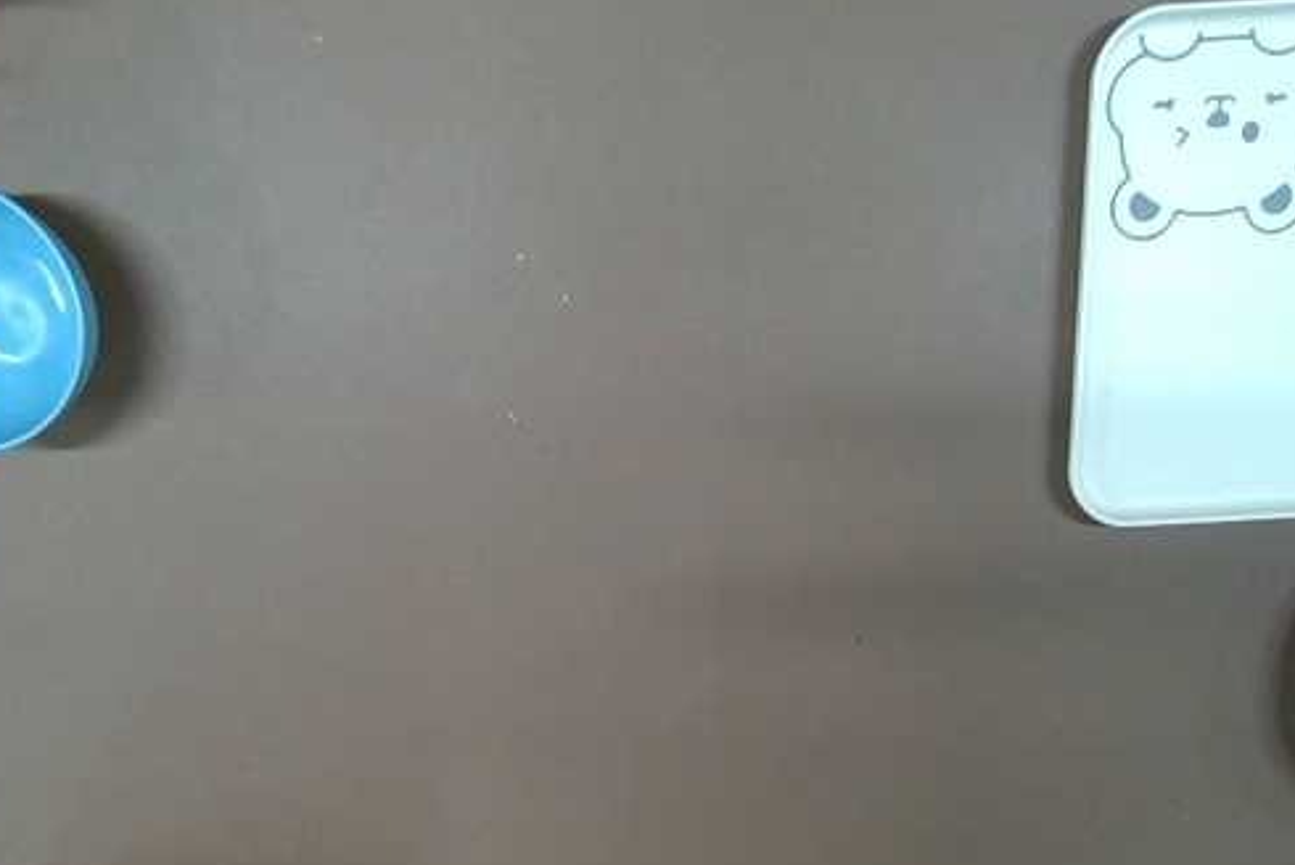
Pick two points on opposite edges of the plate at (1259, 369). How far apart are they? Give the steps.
Real size ≈ 26.8 cm
Edges: (1256, 1), (1256, 517)
Size in the image = 517 - 1 = 516 px
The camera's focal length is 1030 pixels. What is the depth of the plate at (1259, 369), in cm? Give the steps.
Depth = focal length * real size / size in the image = 1030 * 26.8 / 516 = 53.5 cm
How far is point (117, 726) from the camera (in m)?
0.620
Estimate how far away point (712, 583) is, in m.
0.595
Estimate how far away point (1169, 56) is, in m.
0.521
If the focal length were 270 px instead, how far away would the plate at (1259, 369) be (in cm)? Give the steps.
Depth = focal length * real size / size in the image = 270 * 26.8 / 516 = 14.0 cm
